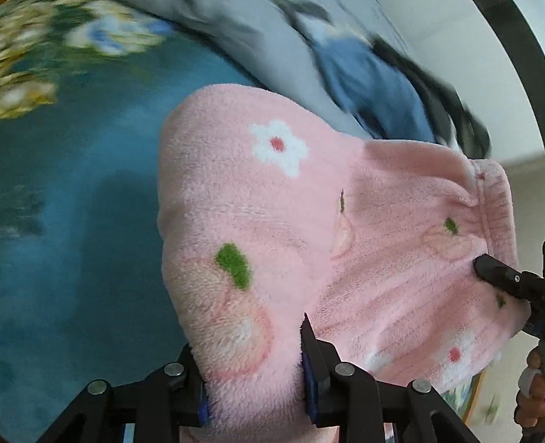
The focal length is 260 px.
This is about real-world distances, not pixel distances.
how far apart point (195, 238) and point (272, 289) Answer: Between point (195, 238) and point (272, 289), the distance is 3.5cm.
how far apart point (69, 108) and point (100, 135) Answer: Between point (69, 108) and point (100, 135), the distance is 7.1cm.
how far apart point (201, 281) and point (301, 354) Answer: Between point (201, 281) and point (301, 354), the distance is 4.7cm.
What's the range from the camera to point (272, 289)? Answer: The estimated depth of point (272, 289) from the camera is 9.7cm.
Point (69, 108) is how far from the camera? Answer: Point (69, 108) appears at a camera distance of 24.3cm.
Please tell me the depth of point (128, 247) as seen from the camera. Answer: The estimated depth of point (128, 247) from the camera is 26.2cm.
